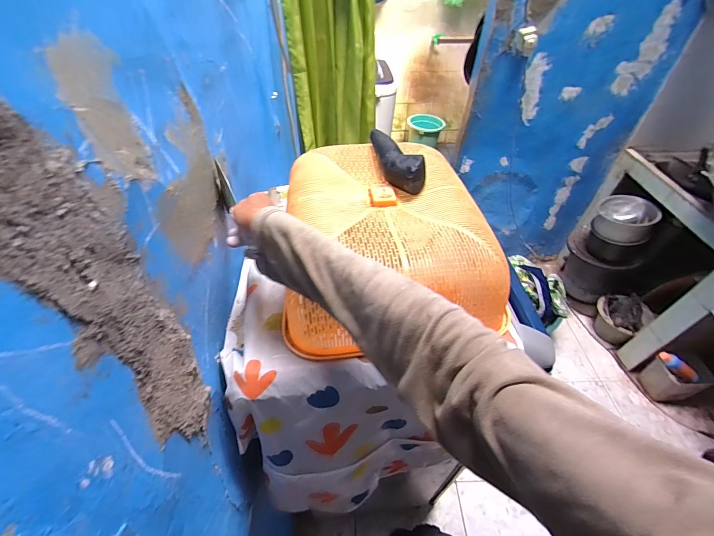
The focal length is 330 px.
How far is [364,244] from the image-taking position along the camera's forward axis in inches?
17.15

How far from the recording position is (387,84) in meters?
1.924

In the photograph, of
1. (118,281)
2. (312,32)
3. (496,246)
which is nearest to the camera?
(118,281)

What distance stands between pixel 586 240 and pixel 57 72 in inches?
77.33

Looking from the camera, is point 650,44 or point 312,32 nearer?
point 312,32

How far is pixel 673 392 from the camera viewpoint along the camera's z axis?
4.771 feet

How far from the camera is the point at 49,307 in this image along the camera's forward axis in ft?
0.712

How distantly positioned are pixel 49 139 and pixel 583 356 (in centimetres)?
206.2

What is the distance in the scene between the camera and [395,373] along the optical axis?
1.092 feet

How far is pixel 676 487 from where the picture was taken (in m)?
0.164

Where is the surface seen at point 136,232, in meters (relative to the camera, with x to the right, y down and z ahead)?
(-0.209, -0.033, 0.315)

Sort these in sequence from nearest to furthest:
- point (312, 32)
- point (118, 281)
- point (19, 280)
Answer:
point (19, 280), point (118, 281), point (312, 32)

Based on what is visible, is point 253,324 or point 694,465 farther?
point 253,324

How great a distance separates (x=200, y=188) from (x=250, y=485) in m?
0.548

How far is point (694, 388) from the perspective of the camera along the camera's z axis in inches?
54.07

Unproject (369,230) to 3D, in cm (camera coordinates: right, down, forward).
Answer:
(1.8, -5.3, 46.7)

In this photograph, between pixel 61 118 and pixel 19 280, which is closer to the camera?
pixel 19 280

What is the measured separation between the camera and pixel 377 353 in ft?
1.112

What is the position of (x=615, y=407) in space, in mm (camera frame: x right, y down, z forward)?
(1189, 641, 1530)

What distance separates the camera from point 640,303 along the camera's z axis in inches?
64.07

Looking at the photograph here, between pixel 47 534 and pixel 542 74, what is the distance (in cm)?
187.0

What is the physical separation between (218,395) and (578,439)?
0.456 m

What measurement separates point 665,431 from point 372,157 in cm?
174.9
